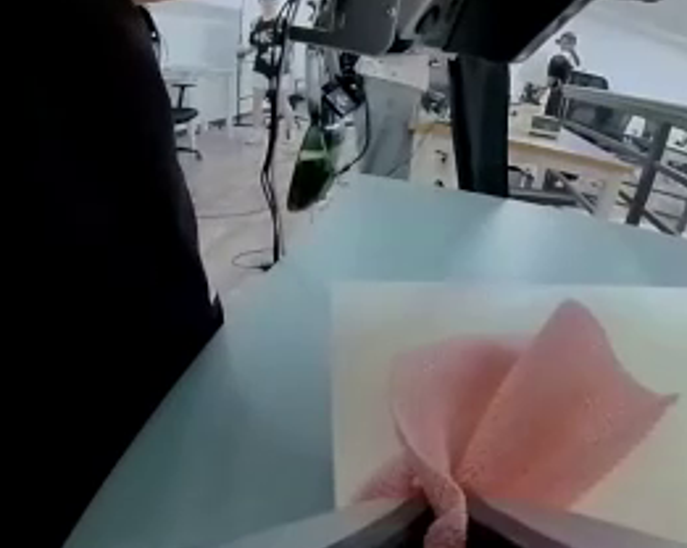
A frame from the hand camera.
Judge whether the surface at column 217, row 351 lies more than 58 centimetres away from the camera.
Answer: no
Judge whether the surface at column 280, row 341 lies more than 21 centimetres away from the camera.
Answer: yes
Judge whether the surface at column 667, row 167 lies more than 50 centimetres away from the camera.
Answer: yes
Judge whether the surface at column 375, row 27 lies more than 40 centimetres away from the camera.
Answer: no
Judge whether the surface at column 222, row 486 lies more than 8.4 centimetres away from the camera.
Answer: yes
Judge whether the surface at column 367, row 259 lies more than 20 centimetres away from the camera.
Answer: yes
